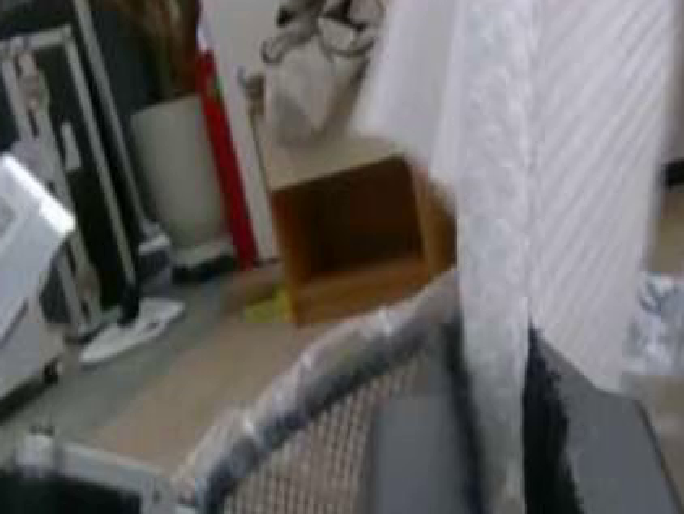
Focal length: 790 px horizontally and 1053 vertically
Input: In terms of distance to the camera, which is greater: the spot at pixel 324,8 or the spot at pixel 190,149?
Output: The spot at pixel 190,149.
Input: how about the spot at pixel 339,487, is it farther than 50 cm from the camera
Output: No.
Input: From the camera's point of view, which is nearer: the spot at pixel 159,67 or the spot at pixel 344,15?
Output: The spot at pixel 344,15.
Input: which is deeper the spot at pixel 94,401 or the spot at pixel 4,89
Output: The spot at pixel 4,89.
